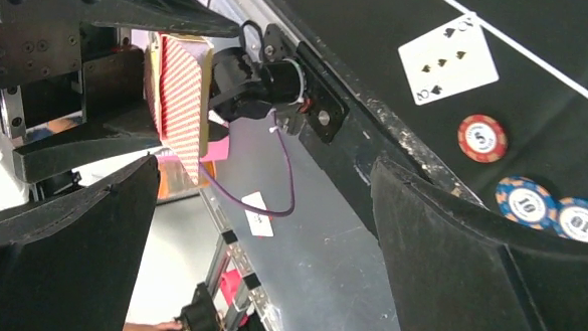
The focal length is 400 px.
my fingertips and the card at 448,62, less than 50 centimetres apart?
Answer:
Yes
